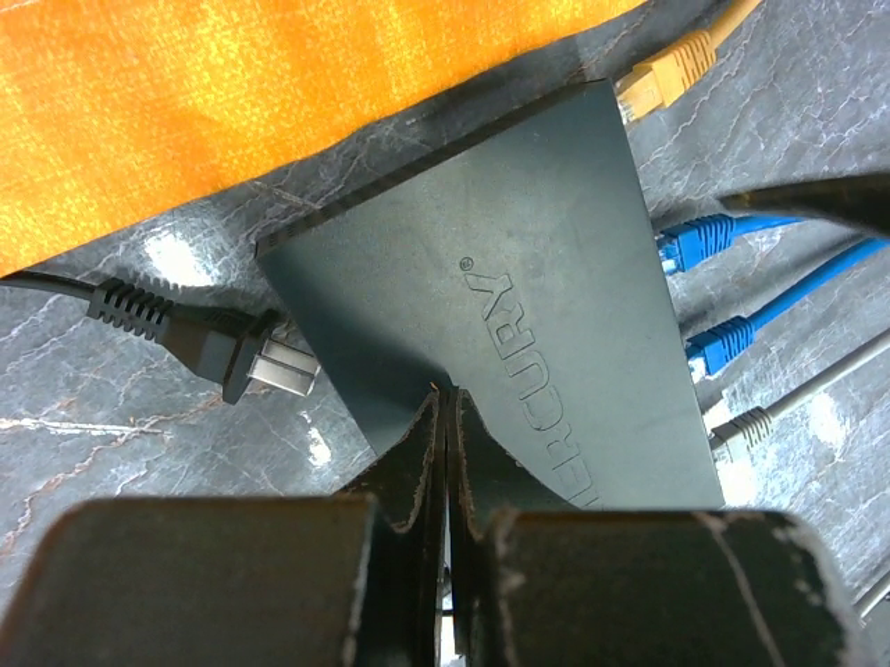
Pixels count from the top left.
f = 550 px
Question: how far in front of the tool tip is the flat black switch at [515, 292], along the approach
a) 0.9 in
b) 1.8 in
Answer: a) 0.9 in

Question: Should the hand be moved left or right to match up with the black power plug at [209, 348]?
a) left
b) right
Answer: a) left

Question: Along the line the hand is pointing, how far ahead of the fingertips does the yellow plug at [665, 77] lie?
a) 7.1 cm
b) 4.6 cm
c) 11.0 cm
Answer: a) 7.1 cm

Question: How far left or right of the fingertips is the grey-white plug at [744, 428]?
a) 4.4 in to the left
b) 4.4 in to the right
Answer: b) 4.4 in to the right

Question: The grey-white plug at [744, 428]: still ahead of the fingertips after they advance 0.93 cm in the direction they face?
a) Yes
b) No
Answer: a) Yes

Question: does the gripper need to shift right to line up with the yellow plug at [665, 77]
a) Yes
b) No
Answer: a) Yes

